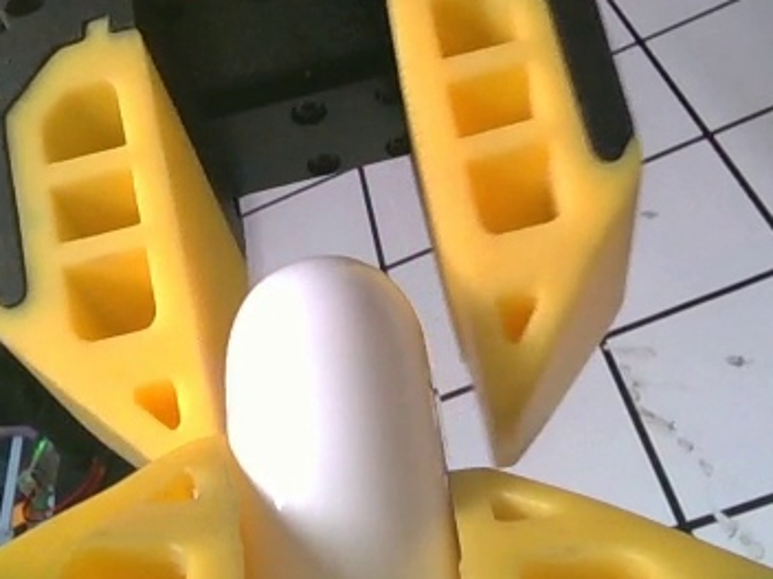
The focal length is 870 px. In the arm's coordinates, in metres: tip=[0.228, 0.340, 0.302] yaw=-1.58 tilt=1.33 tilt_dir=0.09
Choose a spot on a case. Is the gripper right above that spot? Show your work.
Case: at (319, 398)
Spot straight below the gripper: (363, 506)
Offset right in the picture ≈ 0.004 m
Offset up in the picture ≈ 0.000 m
Picture right, in the arm's axes = (cos(yaw), sin(yaw)) = (cos(-1.58), sin(-1.58)) = (-0.009, -1.000)
Picture up, in the arm's axes = (-sin(yaw), cos(yaw)) = (1.000, -0.009)
Move = offset right × picture right + offset up × picture up = 0.004 × (-0.009, -1.000) + 0.000 × (1.000, -0.009) = (0.000, -0.004) m
New position = tip + move = (0.228, 0.340) + (0.000, -0.004) = (0.228, 0.336) m
Length of the move = √(0.000² + (-0.004)²) = 0.004 m
Lined up (within 0.02 m)? 0.004 < 0.02, so yes
